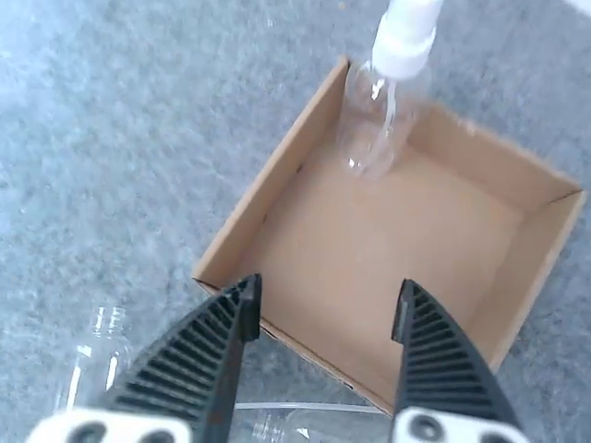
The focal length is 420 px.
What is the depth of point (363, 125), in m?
0.236
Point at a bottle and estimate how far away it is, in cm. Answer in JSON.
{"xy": [99, 357], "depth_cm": 27.0}
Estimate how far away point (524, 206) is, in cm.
27.3
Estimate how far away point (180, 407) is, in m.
0.083
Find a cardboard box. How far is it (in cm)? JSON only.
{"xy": [471, 219], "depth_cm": 27.8}
